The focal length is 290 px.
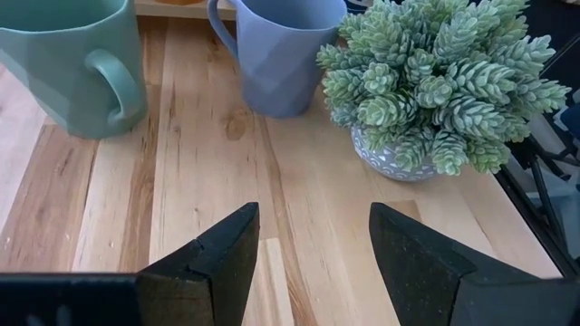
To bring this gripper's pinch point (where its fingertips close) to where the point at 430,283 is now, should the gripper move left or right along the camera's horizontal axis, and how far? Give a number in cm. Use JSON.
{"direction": "right", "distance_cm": 2.3}

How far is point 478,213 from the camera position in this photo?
0.26 meters

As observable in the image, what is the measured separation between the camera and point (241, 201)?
9.02 inches

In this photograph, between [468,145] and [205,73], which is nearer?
[468,145]

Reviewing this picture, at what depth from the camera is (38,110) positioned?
244mm

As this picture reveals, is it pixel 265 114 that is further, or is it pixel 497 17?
pixel 265 114

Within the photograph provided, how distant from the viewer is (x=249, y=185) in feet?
0.79

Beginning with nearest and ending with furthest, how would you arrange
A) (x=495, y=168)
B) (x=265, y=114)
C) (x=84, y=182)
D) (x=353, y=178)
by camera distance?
(x=495, y=168), (x=84, y=182), (x=353, y=178), (x=265, y=114)

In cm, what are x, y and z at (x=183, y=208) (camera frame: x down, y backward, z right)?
(3.2, -21.7, -8.0)

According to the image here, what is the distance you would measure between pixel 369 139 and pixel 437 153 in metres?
0.04

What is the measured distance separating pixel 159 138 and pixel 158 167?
0.03m

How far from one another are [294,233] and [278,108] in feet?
0.39

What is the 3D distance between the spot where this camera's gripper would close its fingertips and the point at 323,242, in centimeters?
11.9

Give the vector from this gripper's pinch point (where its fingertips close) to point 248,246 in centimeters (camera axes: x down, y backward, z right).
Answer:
(0.5, 2.2, -2.3)

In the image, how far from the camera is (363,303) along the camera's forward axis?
0.656 feet

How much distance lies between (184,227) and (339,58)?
0.536ft

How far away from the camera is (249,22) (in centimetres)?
21.6

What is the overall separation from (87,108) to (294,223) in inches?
6.77

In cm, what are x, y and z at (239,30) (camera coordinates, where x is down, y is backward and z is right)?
(-10.8, -23.3, -4.2)

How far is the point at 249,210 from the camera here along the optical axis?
97 mm

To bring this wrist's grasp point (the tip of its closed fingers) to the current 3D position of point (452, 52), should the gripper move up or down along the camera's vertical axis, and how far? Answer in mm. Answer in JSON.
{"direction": "up", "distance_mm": 86}

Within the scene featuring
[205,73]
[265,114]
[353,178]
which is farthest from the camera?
[205,73]

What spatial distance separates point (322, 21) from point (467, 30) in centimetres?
12.8

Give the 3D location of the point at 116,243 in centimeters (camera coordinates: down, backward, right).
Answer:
(5.2, -19.4, -11.7)

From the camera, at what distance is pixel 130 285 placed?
3.5cm

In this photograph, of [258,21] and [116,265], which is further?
[258,21]

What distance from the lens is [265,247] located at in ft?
0.69
